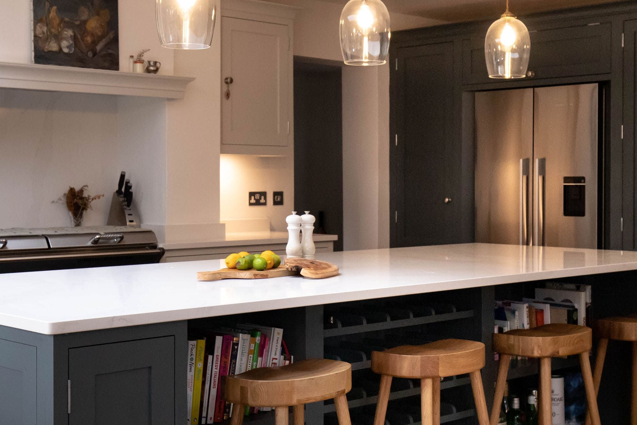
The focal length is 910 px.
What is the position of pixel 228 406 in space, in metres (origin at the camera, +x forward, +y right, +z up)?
(2.66, -0.26, -0.56)

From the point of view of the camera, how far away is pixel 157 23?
285cm

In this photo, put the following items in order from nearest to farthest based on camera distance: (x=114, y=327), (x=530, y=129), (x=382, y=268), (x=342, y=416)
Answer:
1. (x=114, y=327)
2. (x=342, y=416)
3. (x=382, y=268)
4. (x=530, y=129)

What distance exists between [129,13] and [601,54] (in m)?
2.71

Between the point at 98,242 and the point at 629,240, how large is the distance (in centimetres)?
297

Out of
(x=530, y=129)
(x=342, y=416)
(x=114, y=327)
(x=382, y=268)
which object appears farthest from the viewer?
(x=530, y=129)

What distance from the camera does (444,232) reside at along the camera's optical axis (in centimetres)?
616

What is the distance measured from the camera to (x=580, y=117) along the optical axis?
5.39m

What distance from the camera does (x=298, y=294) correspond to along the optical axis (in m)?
2.45

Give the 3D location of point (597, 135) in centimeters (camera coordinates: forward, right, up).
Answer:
(533, 164, 45)

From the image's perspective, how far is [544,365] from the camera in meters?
3.02

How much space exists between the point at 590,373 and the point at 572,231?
2399mm

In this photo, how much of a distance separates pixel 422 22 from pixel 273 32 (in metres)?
1.61

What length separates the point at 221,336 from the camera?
2.57 m

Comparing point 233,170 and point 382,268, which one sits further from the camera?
point 233,170

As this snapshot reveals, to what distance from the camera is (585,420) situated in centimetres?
356

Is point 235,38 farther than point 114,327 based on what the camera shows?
Yes

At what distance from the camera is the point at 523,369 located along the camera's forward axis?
347 centimetres

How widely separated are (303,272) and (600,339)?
4.53 feet

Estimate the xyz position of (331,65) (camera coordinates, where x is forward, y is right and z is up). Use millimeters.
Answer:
(6254, 91, 1014)

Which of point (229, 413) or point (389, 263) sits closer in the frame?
point (229, 413)

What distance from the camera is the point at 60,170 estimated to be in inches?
196

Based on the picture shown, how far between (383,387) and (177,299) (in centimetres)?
76
